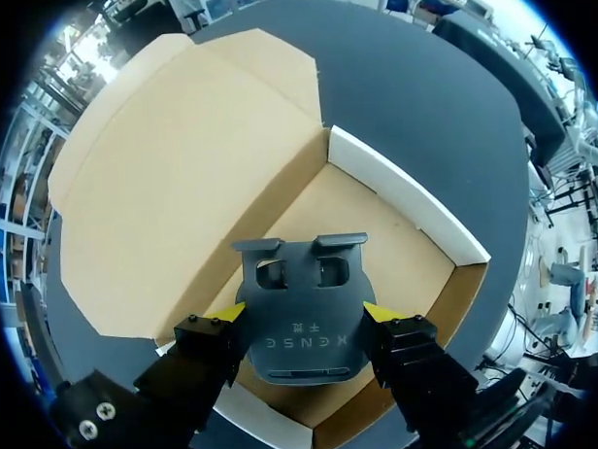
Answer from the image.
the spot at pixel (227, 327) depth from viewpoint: 77 millimeters.
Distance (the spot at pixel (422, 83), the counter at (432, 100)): 35 millimeters.
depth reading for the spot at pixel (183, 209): 110 millimeters.
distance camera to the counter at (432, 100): 174 millimeters.
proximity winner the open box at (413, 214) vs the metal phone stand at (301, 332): The metal phone stand.
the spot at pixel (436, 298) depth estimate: 130 millimeters.
